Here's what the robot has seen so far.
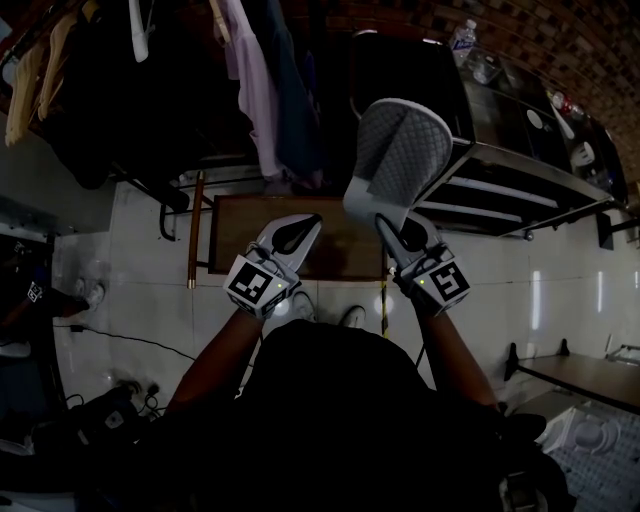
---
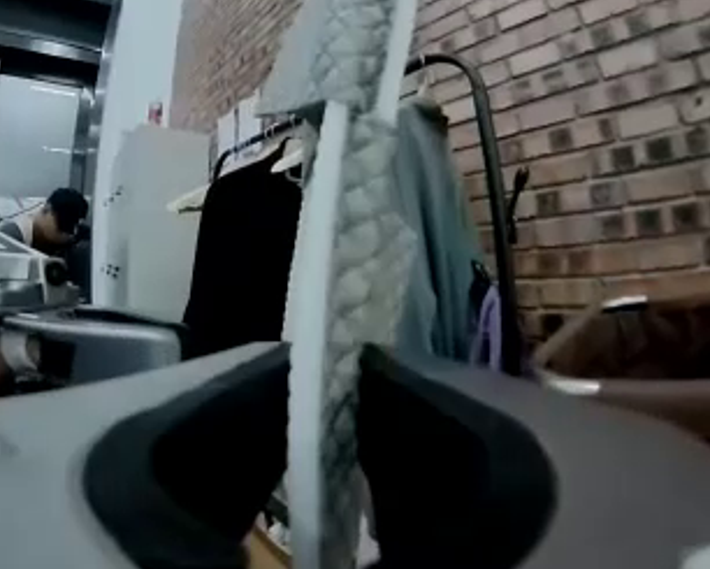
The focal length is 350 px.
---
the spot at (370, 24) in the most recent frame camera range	88 millimeters
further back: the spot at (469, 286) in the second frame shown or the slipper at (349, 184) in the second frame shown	The spot at (469, 286) in the second frame shown
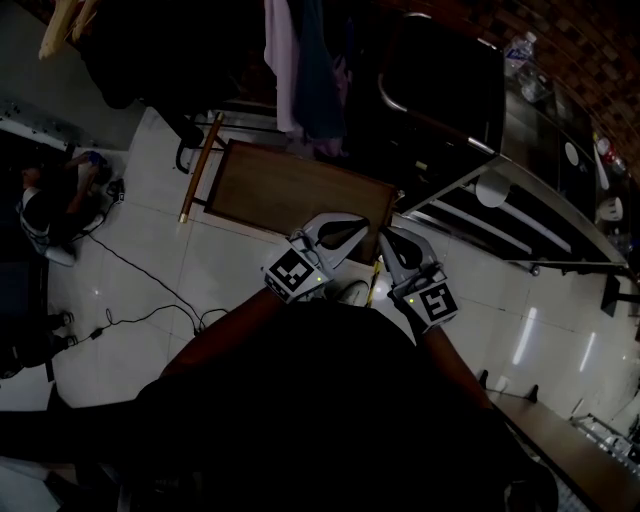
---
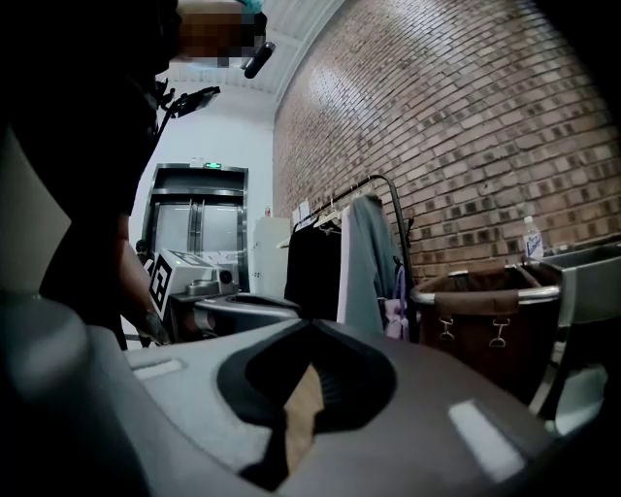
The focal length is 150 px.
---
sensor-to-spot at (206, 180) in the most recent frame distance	2525 millimeters
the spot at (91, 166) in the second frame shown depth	2040 millimeters
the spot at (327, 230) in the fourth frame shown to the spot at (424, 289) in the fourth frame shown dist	545 millimeters
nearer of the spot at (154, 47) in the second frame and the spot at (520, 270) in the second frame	The spot at (520, 270) in the second frame
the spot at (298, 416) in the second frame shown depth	98 millimeters
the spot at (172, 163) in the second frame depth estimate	1626 millimeters
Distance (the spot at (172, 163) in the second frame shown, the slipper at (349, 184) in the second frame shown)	1894 millimeters
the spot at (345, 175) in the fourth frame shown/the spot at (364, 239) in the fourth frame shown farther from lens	The spot at (345, 175) in the fourth frame shown
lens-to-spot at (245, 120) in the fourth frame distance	2938 millimeters
